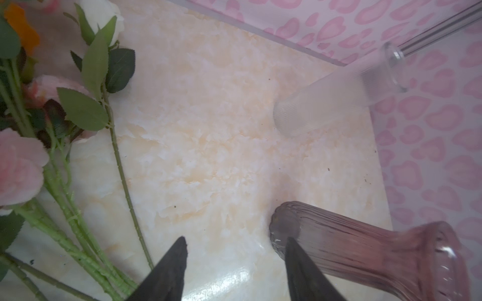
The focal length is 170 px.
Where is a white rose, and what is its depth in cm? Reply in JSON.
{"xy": [101, 13], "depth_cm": 20.7}
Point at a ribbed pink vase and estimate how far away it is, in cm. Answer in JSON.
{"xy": [410, 264], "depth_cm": 15.3}
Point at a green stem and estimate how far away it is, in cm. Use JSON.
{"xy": [104, 92], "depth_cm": 21.1}
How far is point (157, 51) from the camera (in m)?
0.276
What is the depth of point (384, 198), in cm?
55.3
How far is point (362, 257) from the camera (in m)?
0.191
